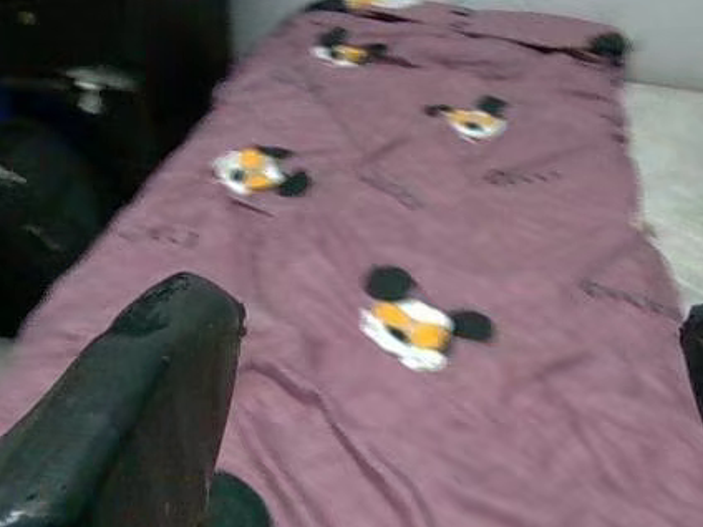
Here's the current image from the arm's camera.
Seen from the camera, pixel [645, 400] lies at a depth of 57.4 cm.
A straight line from pixel [475, 304] to pixel [286, 78] would be 56.9 cm long.
The camera sees pixel [140, 111] at a depth of 115.2 cm.
In the real scene, pixel [355, 47] and pixel [645, 400] are separated by 81.0 cm, point to point.
